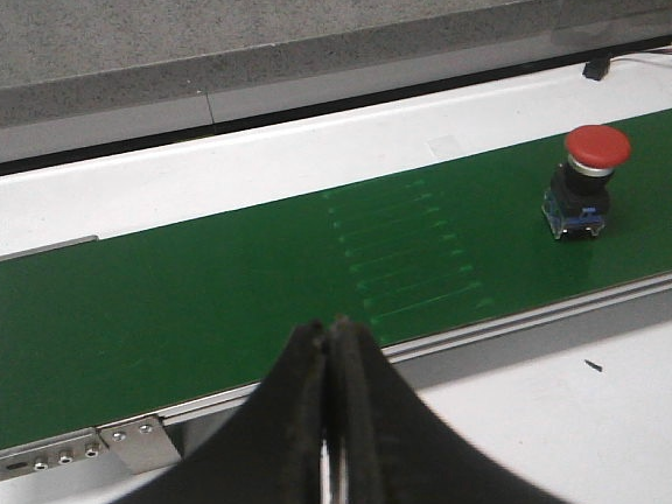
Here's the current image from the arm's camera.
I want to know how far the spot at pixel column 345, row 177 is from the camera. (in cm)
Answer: Close to 55.8 cm.
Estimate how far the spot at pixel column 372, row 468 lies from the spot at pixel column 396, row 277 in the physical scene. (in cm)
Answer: About 32.4 cm, straight-line.
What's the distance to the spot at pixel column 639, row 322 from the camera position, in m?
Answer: The camera is 0.441 m from the spot at pixel column 639, row 322.
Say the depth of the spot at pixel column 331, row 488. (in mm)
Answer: 115 mm or so.
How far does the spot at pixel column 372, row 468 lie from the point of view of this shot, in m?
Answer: Roughly 0.070 m.
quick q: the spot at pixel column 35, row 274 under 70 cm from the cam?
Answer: Yes
